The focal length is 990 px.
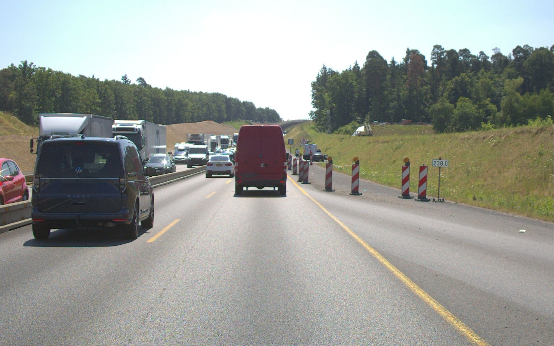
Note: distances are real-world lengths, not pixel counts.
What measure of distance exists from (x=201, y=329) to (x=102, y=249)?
7.25m

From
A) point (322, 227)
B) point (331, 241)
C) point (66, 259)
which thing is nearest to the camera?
point (66, 259)

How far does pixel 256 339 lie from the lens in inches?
321

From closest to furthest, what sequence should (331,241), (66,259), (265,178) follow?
1. (66,259)
2. (331,241)
3. (265,178)

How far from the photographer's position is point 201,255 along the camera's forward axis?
14.9 metres

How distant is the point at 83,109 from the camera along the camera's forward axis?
50.2 meters

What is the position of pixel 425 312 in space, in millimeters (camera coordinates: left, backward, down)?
(-1469, -9669, 1387)

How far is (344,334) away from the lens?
27.6 ft

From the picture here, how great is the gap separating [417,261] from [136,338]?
6843mm

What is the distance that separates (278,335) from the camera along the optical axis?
8336 millimetres

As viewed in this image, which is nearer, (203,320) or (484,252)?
(203,320)

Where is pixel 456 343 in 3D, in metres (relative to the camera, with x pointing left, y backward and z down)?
(-1.49, -8.13, 1.42)

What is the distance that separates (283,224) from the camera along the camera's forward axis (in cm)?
2107

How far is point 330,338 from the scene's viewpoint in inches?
321

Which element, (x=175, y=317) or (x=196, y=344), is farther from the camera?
(x=175, y=317)

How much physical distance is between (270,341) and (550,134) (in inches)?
1618

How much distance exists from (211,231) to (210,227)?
79 cm

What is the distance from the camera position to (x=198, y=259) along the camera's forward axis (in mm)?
14256

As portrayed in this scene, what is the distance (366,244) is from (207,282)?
561 centimetres

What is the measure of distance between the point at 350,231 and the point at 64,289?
9.31 m

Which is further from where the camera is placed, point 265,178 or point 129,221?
point 265,178

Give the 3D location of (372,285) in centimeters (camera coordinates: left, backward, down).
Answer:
(-113, -1148, 134)

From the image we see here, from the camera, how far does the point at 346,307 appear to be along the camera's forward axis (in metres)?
9.90
